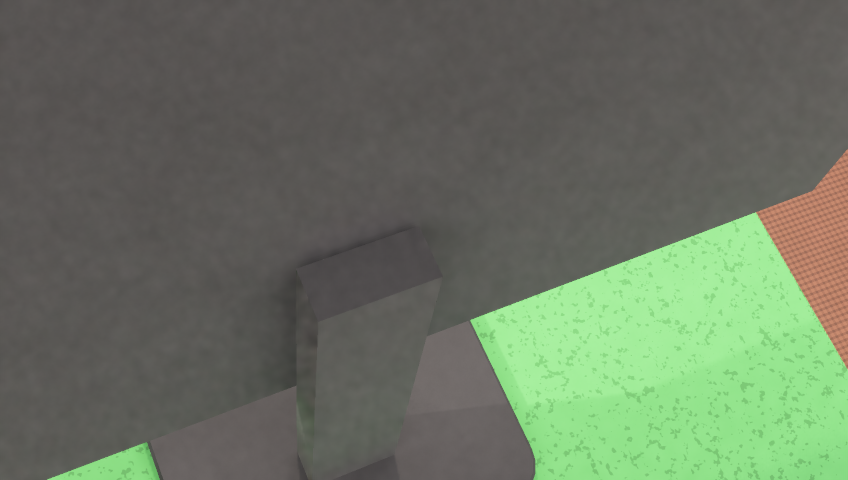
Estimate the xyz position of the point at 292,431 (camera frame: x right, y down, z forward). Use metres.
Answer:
(-0.082, 0.119, 0.715)

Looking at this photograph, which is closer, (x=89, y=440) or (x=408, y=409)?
(x=89, y=440)

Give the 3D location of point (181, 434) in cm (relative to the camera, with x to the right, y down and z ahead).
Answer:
(-14.9, 12.0, 70.8)

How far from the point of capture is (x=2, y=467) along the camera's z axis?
531 millimetres

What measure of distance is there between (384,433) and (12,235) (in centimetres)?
33.7

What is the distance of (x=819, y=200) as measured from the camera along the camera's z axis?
1.837m

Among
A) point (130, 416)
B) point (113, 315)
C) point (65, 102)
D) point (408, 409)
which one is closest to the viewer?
point (65, 102)

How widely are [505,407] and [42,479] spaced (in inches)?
11.55

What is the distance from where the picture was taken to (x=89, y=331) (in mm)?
443

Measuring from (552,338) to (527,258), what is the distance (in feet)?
0.659

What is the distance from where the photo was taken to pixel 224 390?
565 millimetres

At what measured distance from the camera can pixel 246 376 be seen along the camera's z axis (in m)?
0.561

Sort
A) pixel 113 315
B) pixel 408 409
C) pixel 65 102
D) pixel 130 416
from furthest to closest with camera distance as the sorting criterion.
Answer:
pixel 408 409, pixel 130 416, pixel 113 315, pixel 65 102

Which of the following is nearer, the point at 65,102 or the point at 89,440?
the point at 65,102

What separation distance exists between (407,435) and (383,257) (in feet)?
0.892

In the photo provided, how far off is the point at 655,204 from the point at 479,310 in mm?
110

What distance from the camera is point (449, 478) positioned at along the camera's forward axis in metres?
0.712

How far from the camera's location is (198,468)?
70.0 cm

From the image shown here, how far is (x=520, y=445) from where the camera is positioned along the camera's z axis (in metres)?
0.726

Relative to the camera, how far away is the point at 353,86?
0.367 m

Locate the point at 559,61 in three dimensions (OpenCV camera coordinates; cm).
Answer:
(4.8, -6.4, 41.1)

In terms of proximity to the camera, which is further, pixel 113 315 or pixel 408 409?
pixel 408 409

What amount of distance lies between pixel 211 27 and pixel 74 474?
465 mm
